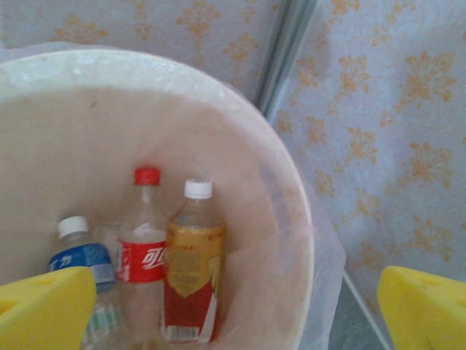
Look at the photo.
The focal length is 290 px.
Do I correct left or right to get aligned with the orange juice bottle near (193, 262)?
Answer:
I'd say left.
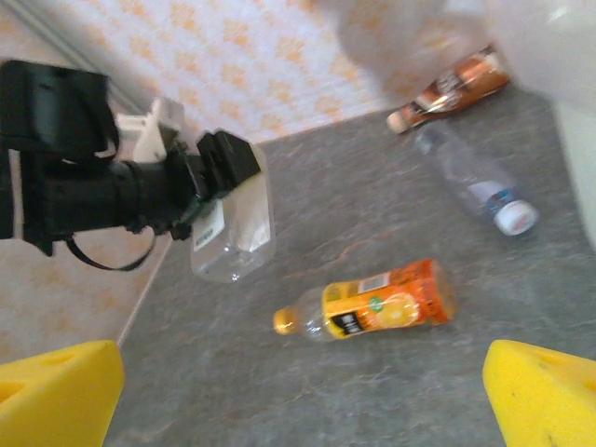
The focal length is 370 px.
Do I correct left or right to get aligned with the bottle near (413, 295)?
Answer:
I'd say right.
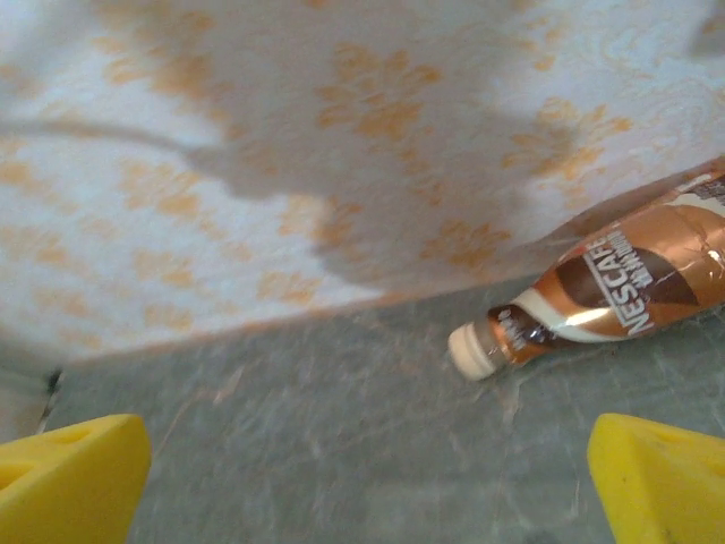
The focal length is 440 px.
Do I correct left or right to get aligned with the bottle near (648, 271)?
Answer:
I'd say right.
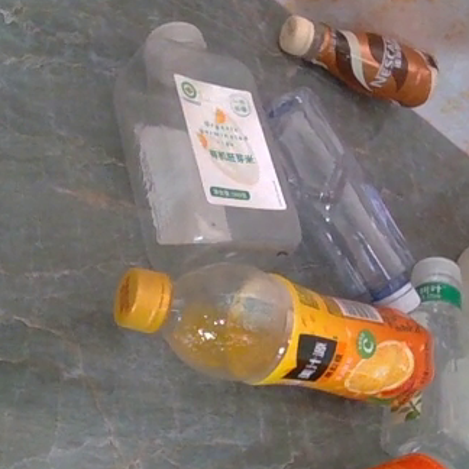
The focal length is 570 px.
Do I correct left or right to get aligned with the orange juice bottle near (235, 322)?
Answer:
I'd say left.
